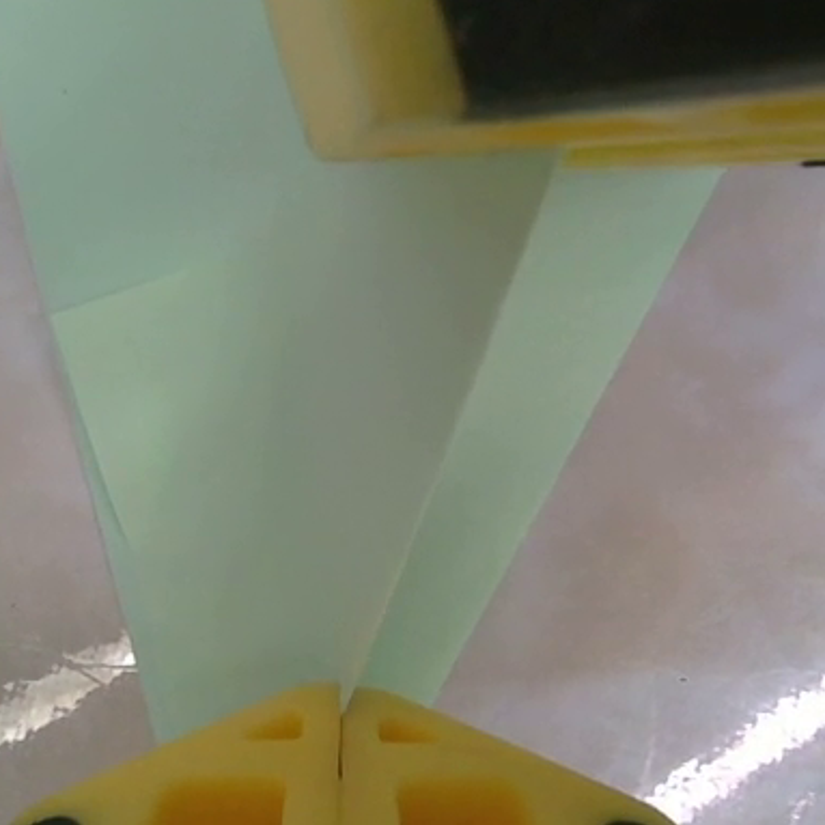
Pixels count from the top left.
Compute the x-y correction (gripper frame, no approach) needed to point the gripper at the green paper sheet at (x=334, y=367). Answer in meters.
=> You'd move 0.001 metres left and 0.028 metres up.
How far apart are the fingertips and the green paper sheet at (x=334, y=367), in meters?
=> 0.048 metres away.
